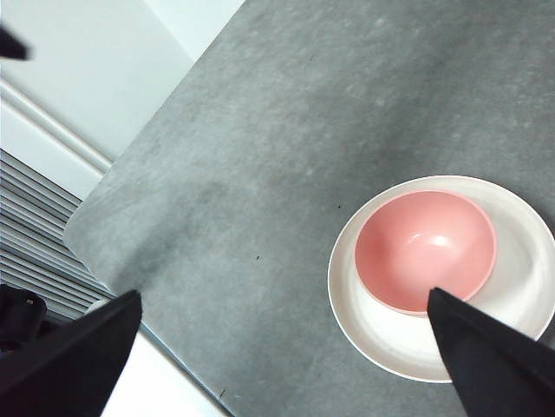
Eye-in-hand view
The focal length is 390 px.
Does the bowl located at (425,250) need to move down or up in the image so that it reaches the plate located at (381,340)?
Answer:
down
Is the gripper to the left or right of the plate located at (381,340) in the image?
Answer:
left
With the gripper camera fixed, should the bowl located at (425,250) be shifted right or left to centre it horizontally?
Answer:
left
